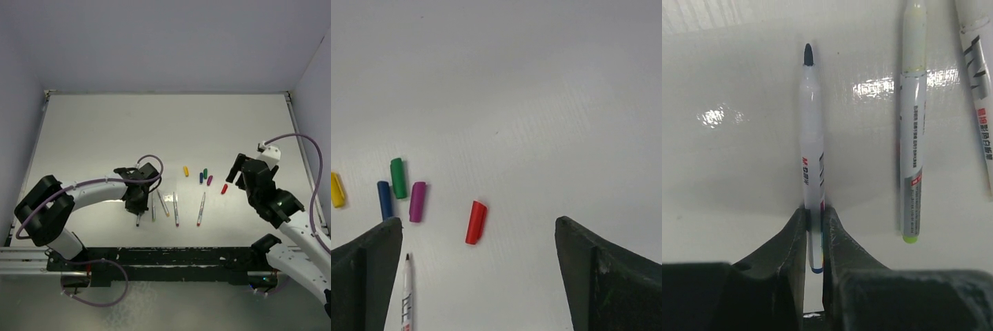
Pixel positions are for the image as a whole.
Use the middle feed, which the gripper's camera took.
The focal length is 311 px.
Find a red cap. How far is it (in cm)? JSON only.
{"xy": [477, 222], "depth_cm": 29.8}
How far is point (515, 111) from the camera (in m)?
0.313
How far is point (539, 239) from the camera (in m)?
0.293
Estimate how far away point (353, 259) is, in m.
0.094
